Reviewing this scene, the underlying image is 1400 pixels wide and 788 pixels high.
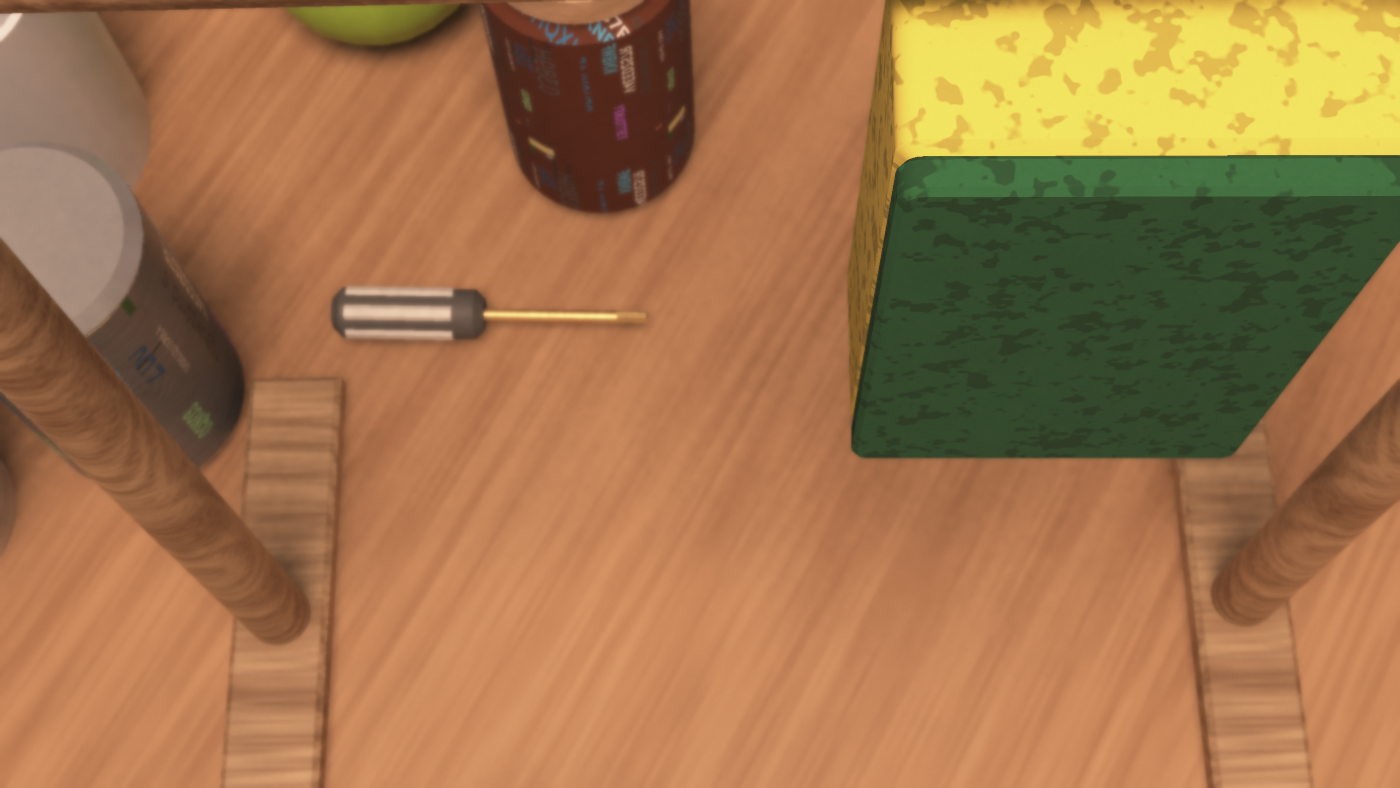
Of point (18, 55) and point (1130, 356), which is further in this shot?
point (18, 55)

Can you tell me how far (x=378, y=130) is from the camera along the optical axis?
2.149 feet

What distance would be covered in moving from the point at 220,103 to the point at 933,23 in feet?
1.507

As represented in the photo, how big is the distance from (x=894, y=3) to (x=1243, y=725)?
1.224 feet

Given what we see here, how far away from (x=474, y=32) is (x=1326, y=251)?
18.02 inches

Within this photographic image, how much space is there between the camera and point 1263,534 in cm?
52.1

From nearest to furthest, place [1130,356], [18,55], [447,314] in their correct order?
1. [1130,356]
2. [18,55]
3. [447,314]

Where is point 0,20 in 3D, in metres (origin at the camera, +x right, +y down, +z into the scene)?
(-0.246, -0.132, 0.656)

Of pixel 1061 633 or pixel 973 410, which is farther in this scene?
pixel 1061 633

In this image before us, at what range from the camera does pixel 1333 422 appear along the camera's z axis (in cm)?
61.1

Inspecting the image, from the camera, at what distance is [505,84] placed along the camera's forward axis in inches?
22.87

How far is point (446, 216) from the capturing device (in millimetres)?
643

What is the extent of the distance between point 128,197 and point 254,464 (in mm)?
116

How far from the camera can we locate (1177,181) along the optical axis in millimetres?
241

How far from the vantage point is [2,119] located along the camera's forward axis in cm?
56.6

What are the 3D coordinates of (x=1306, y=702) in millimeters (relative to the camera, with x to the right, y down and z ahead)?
(188, 96, 578)

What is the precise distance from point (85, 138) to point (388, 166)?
0.333ft

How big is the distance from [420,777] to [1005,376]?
328mm

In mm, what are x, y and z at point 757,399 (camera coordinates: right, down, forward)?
(19, 2, 617)

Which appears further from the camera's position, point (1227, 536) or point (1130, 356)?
point (1227, 536)

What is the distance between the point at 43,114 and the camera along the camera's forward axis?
1.900ft

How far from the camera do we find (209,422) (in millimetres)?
592

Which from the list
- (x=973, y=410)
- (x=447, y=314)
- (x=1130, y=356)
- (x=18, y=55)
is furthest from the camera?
(x=447, y=314)
